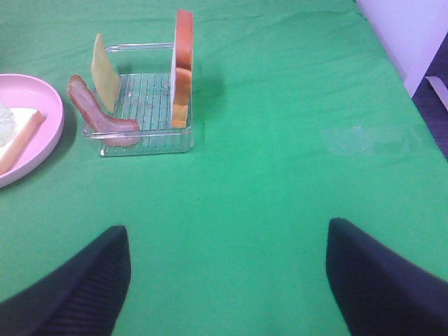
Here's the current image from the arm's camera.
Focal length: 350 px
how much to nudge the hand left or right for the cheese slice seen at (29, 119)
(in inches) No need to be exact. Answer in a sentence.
Measured sideways from the fingers, the position of the cheese slice seen at (29, 119) is 10 inches left.
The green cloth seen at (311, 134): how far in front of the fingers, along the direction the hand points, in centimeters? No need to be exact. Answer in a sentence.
Along the tool axis, the green cloth seen at (311, 134) sits beyond the tool tip by 36 centimeters.
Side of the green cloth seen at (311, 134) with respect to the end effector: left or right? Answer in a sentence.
To bring the tool in line with the green cloth seen at (311, 134), nudge it right.
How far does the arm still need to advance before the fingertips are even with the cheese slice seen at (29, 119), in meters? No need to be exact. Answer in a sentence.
For the fingertips to be even with the cheese slice seen at (29, 119), the arm must advance 0.37 meters.
